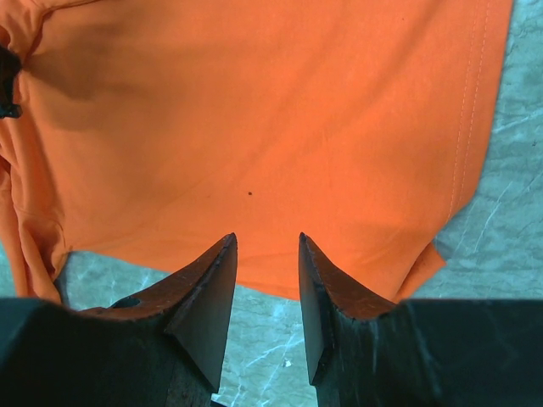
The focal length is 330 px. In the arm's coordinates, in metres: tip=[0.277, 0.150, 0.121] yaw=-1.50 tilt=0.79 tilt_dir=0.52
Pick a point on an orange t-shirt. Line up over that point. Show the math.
Orange t-shirt: pixel (181, 125)
Going straight down, the gripper lands at: (332, 201)
Offset right in the image ~ -0.133 m
Offset up in the image ~ 0.058 m
Image right, in the arm's axes = (cos(yaw), sin(yaw)) = (cos(-1.50), sin(-1.50)) = (0.071, -0.997)
Image up, in the arm's axes = (-sin(yaw), cos(yaw)) = (0.997, 0.071)
Move = offset right * image right + offset up * image up = -0.133 * (0.071, -0.997) + 0.058 * (0.997, 0.071) = (0.048, 0.137) m
Target = tip + move = (0.277, 0.150) + (0.048, 0.137) = (0.325, 0.287) m
Length of the move = sqrt(0.048**2 + 0.137**2) = 0.145 m
Lined up before the move (within 0.02 m)? 0.145 >= 0.02, so no
